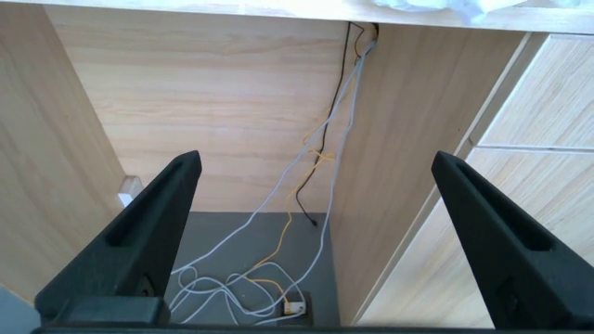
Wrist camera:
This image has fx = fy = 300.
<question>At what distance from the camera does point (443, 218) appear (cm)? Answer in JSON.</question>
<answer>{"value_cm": 45.6}</answer>
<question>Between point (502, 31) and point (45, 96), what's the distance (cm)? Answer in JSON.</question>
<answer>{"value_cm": 85.2}</answer>
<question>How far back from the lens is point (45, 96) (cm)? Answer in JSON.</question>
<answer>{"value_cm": 69.5}</answer>
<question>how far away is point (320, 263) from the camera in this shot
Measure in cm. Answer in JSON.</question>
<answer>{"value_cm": 109.6}</answer>
